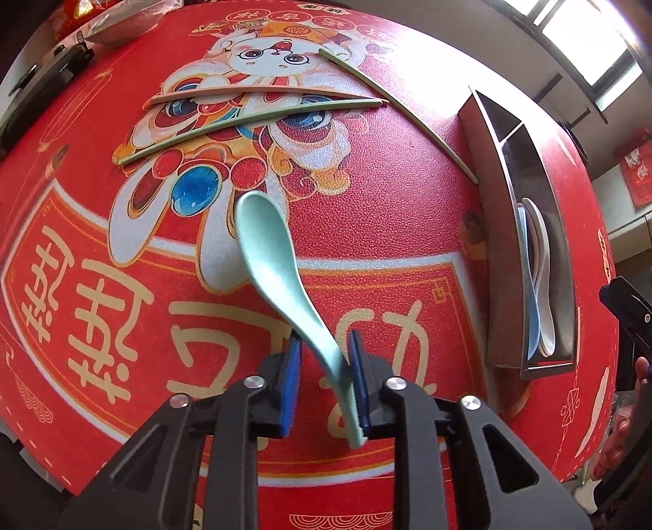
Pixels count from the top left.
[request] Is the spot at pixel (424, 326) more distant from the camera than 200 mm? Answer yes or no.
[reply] No
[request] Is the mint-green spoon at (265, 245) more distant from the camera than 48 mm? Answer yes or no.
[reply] Yes
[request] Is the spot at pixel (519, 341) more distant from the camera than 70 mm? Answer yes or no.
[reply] Yes
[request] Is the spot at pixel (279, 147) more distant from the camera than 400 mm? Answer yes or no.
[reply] No
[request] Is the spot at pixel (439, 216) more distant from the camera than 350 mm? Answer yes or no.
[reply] No
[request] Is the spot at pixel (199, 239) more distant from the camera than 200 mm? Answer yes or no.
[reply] No
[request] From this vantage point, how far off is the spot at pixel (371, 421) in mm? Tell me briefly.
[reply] In camera coordinates, the spot at pixel (371, 421) has a depth of 66 mm.
